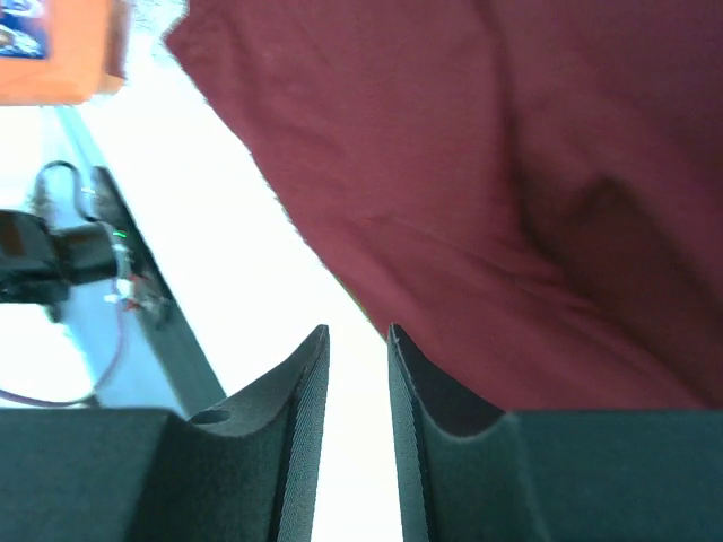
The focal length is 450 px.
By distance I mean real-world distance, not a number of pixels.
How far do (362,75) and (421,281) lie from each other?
10.0 centimetres

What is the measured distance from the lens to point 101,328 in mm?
658

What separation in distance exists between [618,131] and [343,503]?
27.9 cm

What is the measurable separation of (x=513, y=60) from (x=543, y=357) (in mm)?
112

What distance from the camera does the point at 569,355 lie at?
16.7 cm

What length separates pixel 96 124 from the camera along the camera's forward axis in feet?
1.578

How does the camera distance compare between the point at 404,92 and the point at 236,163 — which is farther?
the point at 236,163

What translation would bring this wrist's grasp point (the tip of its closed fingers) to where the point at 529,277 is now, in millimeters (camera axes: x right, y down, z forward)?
(66, -19, 22)

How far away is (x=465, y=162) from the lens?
0.583 feet

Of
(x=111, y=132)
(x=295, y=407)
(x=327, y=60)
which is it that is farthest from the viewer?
(x=111, y=132)

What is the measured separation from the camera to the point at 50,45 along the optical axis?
0.333 m

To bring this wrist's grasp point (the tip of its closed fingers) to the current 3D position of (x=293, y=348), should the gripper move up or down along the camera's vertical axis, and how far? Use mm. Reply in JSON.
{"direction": "down", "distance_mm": 31}

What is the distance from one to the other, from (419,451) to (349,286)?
0.185 metres

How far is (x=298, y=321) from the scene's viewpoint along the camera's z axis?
0.293 meters

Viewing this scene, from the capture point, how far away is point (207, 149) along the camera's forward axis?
0.325 m

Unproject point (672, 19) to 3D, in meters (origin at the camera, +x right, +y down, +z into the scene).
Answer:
(0.088, -0.072, 0.124)

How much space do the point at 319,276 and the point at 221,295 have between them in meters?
0.131

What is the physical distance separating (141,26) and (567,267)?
374 mm

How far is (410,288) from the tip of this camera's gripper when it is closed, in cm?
7.1

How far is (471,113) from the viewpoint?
0.171 meters

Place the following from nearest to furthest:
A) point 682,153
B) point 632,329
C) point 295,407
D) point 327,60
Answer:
point 295,407, point 682,153, point 632,329, point 327,60

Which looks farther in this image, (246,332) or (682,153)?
(246,332)

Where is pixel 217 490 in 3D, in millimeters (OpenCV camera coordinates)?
(-16, 23, 47)

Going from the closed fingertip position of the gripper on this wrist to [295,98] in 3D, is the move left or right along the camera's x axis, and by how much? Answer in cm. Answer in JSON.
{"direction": "left", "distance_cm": 3.5}

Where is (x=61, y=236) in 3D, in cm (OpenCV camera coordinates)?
(-29.9, -3.9, 43.8)

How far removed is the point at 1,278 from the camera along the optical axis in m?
0.383

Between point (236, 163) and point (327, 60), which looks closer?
point (327, 60)
